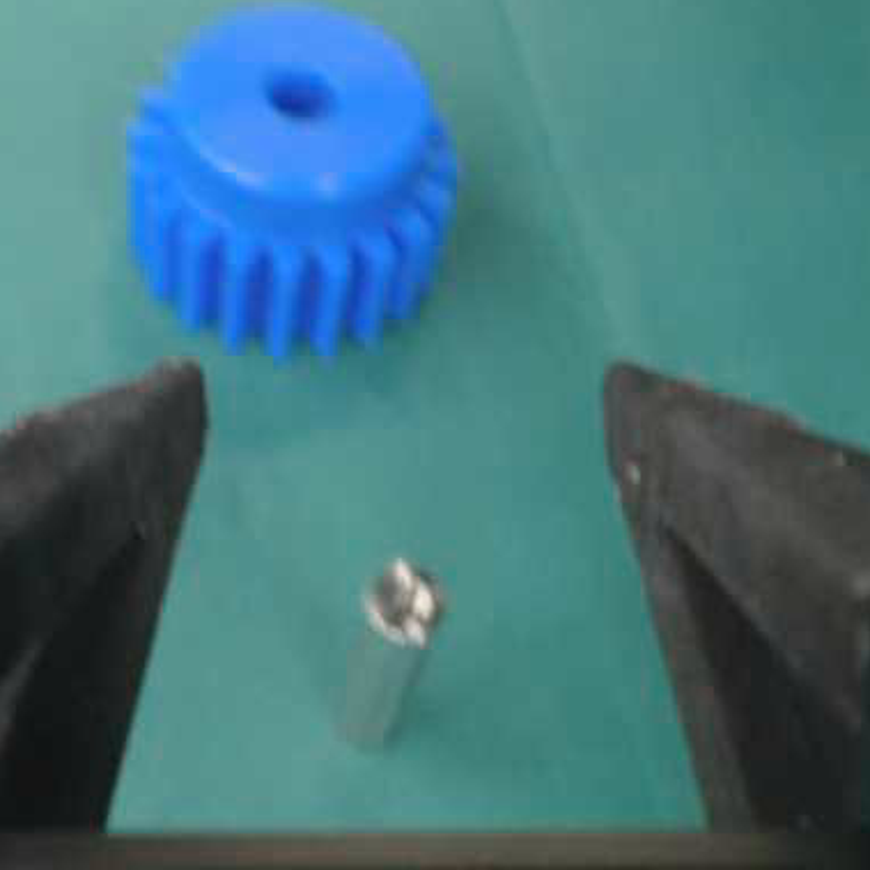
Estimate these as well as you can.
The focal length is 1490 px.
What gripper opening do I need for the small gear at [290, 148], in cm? 6.3 cm
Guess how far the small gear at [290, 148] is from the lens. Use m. 0.273 m
